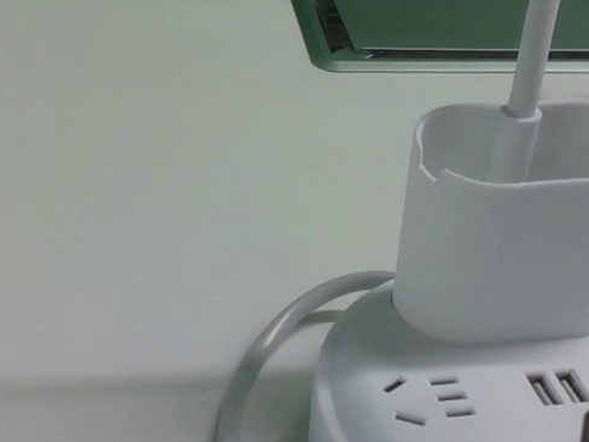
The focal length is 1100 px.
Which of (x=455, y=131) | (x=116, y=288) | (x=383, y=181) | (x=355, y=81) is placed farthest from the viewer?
(x=355, y=81)

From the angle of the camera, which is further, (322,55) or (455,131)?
(322,55)

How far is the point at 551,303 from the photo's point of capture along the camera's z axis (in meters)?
0.320

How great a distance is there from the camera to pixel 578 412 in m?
0.306

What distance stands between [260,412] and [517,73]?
127mm

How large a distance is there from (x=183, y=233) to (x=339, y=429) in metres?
0.137

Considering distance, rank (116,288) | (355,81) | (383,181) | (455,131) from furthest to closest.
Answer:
(355,81) → (383,181) → (116,288) → (455,131)

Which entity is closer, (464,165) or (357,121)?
(464,165)

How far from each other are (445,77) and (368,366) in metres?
0.253

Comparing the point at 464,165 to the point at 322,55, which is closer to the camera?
the point at 464,165

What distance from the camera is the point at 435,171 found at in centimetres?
31.7

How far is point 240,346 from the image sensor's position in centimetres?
36.4

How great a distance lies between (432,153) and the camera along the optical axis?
317mm

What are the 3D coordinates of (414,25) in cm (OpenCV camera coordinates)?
(6.2, -10.2, 57.7)

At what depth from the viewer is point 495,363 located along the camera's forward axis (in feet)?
1.049

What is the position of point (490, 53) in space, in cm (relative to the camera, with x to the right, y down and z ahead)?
(9.9, -8.4, 55.7)

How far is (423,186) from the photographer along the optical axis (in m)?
0.306

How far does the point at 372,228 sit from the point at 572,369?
0.122 meters

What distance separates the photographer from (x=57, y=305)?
37.6cm

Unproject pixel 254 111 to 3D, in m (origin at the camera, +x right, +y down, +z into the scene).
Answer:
(-0.018, -0.050, 0.497)

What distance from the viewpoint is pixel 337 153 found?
1.549 ft

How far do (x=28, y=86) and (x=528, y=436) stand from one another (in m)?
0.306

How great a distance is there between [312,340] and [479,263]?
0.266ft
